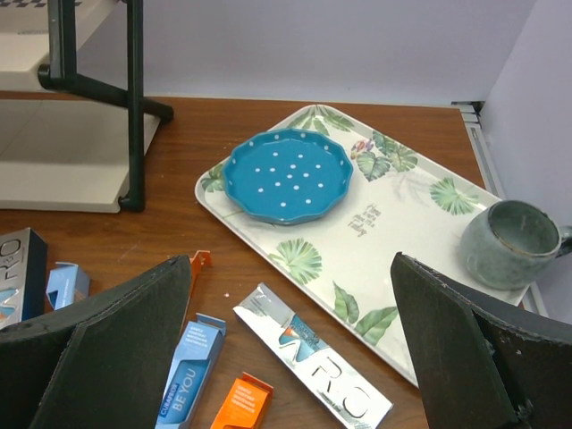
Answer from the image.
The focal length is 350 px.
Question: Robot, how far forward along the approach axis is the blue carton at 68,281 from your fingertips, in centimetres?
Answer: 12.7 cm.

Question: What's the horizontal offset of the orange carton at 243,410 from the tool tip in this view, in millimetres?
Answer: Left by 46 mm.

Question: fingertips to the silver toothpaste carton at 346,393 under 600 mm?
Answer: Yes.

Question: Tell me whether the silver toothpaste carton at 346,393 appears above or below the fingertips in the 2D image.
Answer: Below.

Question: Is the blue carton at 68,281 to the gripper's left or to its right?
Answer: Left.

